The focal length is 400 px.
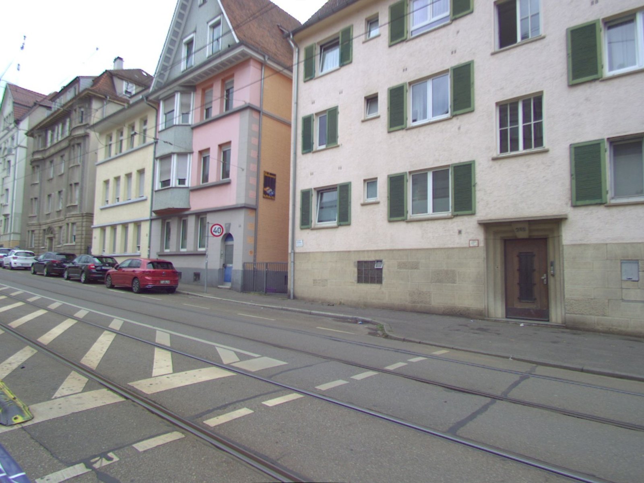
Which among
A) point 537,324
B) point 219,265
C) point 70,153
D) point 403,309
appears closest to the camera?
point 537,324

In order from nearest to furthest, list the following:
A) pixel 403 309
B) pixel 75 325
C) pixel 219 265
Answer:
pixel 75 325 < pixel 403 309 < pixel 219 265

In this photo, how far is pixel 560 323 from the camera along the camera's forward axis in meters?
10.3

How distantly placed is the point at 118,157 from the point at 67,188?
10274 mm

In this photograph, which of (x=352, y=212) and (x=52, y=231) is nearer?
(x=352, y=212)

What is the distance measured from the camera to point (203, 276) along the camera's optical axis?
19.5m

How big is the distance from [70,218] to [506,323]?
3356 cm

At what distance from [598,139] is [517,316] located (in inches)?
183

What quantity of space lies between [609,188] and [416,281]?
17.3 feet

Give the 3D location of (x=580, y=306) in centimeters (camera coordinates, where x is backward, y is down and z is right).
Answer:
(-977, 150, 608)

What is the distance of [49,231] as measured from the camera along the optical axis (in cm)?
3663

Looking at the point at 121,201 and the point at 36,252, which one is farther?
the point at 36,252

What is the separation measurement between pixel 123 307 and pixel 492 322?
11537 millimetres

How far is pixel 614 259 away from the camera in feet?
31.0

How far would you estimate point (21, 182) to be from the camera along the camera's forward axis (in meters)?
44.3

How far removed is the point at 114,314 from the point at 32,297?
629cm

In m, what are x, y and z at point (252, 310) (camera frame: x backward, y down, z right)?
(-14.15, 2.39, -2.45)

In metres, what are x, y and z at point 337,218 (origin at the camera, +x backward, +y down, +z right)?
(-15.11, -0.85, 0.58)

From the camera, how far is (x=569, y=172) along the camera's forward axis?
1011 cm

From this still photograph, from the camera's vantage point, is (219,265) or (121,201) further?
(121,201)

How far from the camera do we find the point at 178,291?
16.7m

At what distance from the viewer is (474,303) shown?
11.3 m

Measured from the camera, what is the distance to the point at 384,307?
13.1 meters
